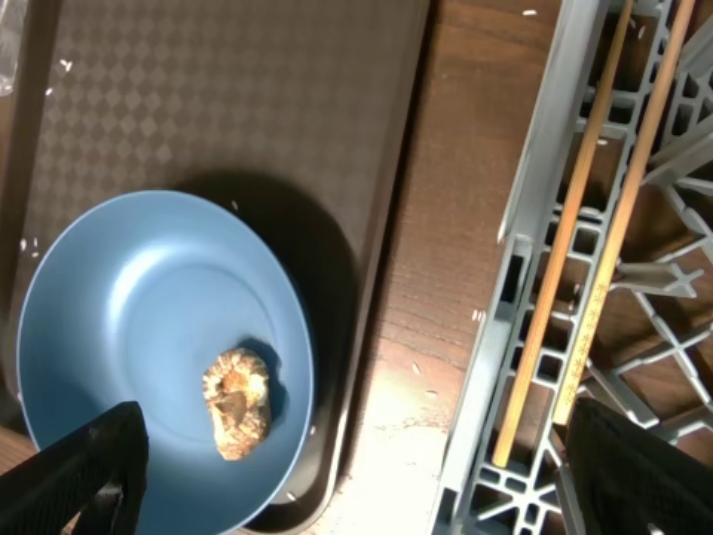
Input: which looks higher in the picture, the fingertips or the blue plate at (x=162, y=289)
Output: the blue plate at (x=162, y=289)
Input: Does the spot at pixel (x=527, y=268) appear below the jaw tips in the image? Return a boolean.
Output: false
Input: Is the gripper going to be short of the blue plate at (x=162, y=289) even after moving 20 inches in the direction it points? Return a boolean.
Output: false
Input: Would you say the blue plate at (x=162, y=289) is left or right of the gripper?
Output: left
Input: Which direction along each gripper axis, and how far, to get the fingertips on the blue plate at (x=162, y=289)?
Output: left 5.3 inches, then down 3.0 inches, then forward 8.4 inches
